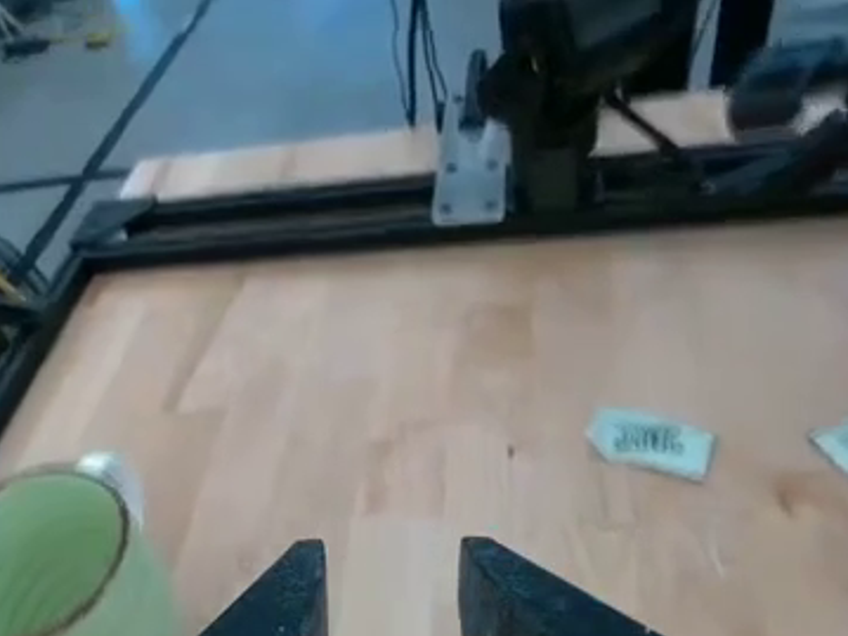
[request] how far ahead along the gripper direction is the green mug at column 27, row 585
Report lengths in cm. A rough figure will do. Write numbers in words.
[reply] twenty centimetres
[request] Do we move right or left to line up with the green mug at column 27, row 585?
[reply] left
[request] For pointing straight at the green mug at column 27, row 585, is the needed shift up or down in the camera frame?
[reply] down
